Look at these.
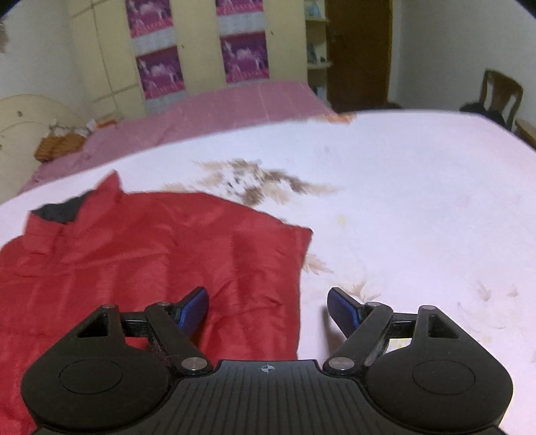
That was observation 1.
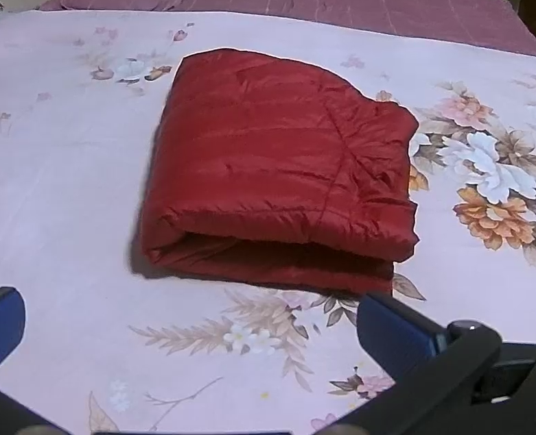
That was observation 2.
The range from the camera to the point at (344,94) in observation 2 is 20.8 inches.
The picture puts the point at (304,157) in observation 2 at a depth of 16.8 inches.
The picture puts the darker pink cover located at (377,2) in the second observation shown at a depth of 71.2 inches.
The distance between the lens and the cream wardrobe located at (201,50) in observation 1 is 63.2 inches.
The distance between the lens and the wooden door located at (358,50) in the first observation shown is 81.2 inches.
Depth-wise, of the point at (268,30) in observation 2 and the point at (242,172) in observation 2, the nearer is the point at (242,172) in observation 2.
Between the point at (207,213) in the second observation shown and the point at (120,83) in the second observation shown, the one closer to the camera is the point at (207,213) in the second observation shown.
